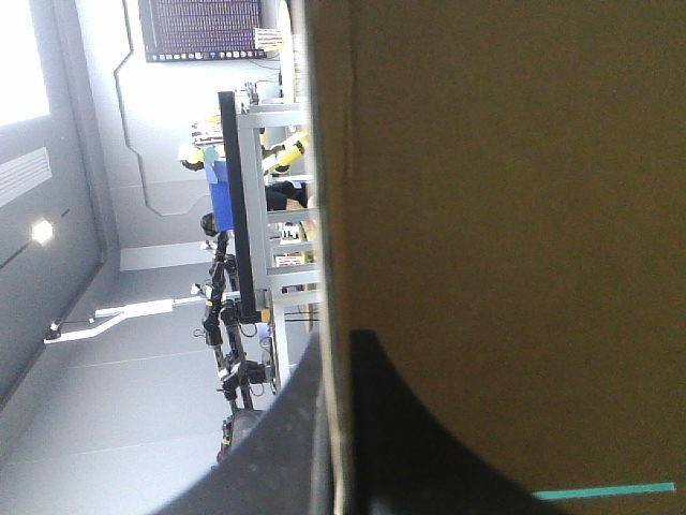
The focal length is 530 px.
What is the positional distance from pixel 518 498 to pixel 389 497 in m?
0.015

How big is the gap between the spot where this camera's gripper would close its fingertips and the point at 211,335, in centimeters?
241.9

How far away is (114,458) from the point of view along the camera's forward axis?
3.716 metres

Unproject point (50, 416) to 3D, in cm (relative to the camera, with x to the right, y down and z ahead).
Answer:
(-218.7, 141.4, 407.5)

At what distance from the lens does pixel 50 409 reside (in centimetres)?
414.3

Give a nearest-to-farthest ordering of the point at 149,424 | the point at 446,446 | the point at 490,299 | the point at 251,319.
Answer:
the point at 446,446 → the point at 490,299 → the point at 251,319 → the point at 149,424

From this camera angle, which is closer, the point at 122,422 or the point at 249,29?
the point at 122,422

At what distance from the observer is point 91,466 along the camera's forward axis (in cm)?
366.7

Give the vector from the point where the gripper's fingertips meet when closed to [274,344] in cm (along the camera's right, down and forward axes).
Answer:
(-28.5, 47.6, 224.5)

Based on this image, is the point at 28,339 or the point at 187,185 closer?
the point at 28,339

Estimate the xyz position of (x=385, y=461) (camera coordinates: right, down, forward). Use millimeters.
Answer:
(6, 30, 69)

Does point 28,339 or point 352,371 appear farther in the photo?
point 28,339

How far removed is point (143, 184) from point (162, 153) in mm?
396

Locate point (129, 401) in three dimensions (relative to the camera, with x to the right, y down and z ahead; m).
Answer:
(-1.641, 1.340, 4.193)

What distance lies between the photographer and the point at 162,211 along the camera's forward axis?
6043 millimetres

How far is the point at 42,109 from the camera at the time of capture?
4.909 m

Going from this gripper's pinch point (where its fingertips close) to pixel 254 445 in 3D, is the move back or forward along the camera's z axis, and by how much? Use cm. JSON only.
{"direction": "back", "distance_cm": 4.6}

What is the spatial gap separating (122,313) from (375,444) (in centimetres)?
294.9

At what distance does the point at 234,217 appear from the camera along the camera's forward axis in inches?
80.64

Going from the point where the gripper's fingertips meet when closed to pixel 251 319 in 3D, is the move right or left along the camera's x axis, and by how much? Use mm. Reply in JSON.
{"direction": "left", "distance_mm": 367}

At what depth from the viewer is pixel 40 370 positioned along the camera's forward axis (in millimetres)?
4452

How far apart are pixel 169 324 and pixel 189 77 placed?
2.644 m

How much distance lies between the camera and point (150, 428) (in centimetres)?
395.3

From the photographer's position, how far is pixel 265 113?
2.033 meters

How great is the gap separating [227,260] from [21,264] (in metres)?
2.727

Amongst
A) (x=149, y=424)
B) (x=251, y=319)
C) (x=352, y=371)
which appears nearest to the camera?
(x=352, y=371)

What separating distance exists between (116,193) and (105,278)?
0.942 meters
